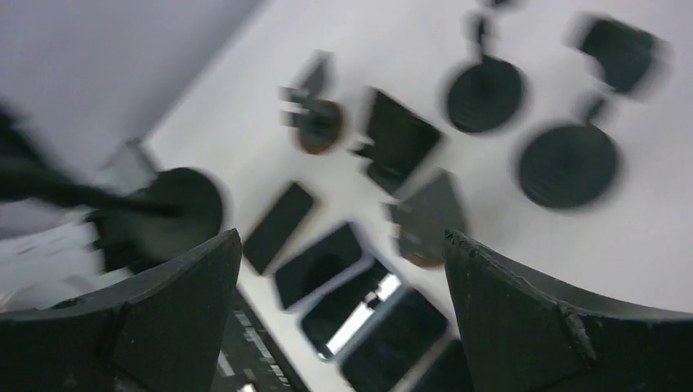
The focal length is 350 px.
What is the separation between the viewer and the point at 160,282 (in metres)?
0.09

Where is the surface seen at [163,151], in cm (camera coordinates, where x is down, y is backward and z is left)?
(-9.1, -70.0, 36.0)

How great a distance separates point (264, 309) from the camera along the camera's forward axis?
521mm

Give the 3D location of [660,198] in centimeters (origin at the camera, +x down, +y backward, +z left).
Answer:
(0.1, -38.1, -34.4)

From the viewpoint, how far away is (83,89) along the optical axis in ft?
2.10

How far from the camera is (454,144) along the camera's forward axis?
19.00 inches

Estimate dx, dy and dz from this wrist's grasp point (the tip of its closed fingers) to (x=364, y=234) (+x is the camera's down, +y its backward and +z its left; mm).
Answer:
(36, -345, -29)

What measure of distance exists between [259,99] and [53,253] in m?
0.38

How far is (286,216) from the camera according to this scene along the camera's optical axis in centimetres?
53.8

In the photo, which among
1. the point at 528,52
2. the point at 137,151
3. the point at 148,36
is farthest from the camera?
the point at 137,151

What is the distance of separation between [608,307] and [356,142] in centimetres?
48.6

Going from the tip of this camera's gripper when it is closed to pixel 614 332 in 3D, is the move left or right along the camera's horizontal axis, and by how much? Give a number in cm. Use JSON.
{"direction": "right", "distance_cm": 4.4}

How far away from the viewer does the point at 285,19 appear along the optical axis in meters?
0.68

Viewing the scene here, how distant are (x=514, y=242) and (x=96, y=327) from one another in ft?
1.44

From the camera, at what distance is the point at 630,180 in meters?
0.40

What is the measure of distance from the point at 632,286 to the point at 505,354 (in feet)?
1.26

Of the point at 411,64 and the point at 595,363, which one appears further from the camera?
the point at 411,64

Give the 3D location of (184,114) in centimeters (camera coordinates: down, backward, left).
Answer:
(-16.6, -70.7, 32.2)

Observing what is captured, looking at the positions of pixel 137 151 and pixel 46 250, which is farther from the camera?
pixel 137 151

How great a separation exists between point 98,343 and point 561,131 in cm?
48.8

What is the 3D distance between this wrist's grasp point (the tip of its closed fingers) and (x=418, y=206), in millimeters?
256

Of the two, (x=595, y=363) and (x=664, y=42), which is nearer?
(x=595, y=363)

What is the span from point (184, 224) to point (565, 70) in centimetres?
50.9

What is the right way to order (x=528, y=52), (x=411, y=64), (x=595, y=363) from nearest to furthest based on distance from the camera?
1. (x=595, y=363)
2. (x=528, y=52)
3. (x=411, y=64)

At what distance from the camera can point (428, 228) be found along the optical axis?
0.38 meters

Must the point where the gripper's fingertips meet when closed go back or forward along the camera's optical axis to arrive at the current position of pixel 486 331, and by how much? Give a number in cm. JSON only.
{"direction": "back", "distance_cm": 4.6}

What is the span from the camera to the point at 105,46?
0.62 m
